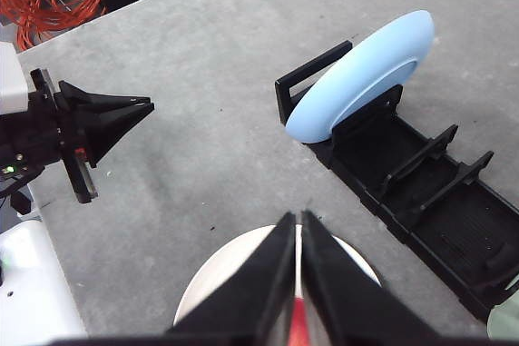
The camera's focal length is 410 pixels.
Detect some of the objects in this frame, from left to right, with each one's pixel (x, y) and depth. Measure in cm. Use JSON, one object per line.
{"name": "white plate", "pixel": [222, 264], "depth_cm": 41.8}
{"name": "light blue plate", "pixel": [389, 56], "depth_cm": 36.7}

